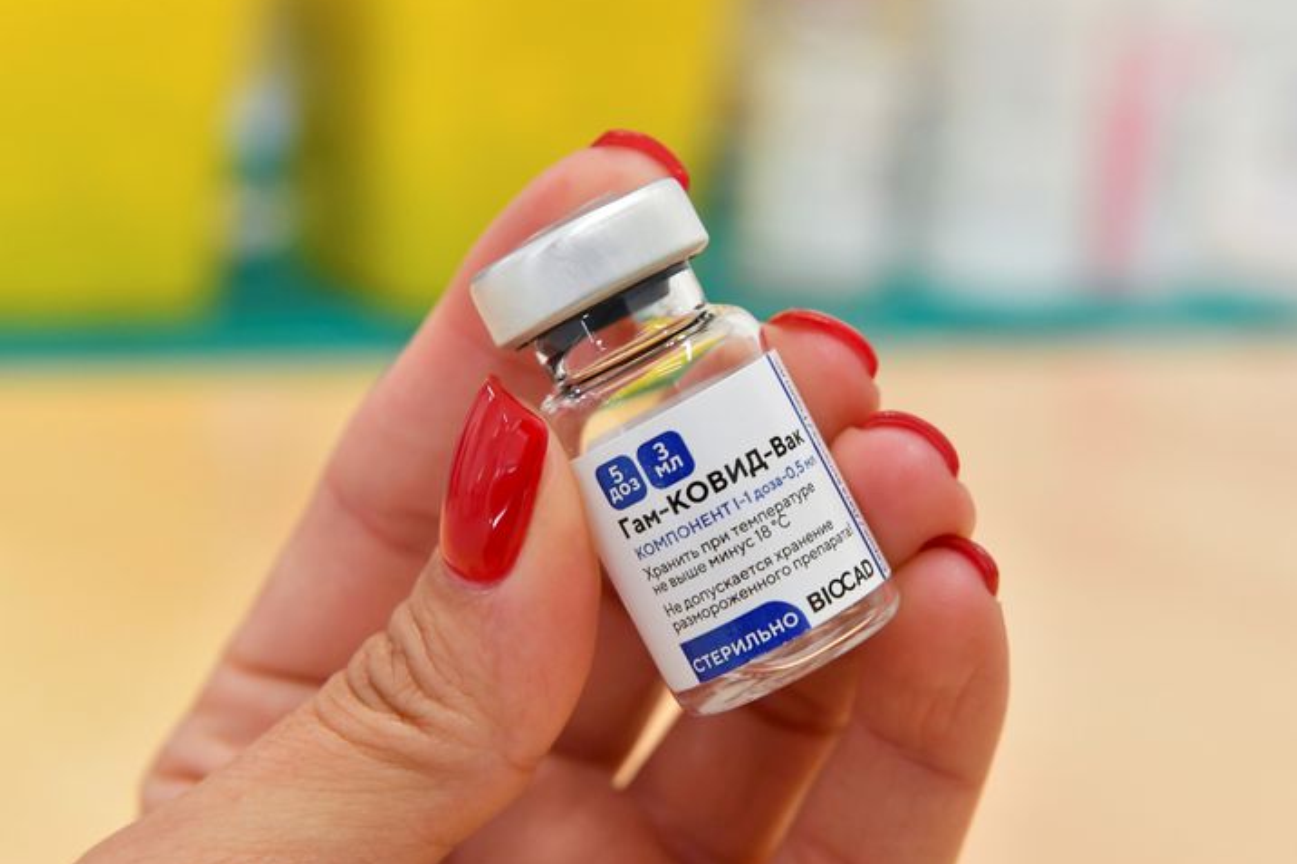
In this image, the depth of the vial label near (727, 524) is roughly 8.3 in.
Pixel (879, 761) appears at a camera distance of 9.1 in.
Judging by eye, the white plastic flip cap near (586, 261) is 8.1 in from the camera.
The real-world distance between pixel (893, 817) and the vaccine vial near (689, 451) is approximately 1.7 in.
In this image, the depth of the vaccine vial near (689, 451) is roughly 8.2 in.
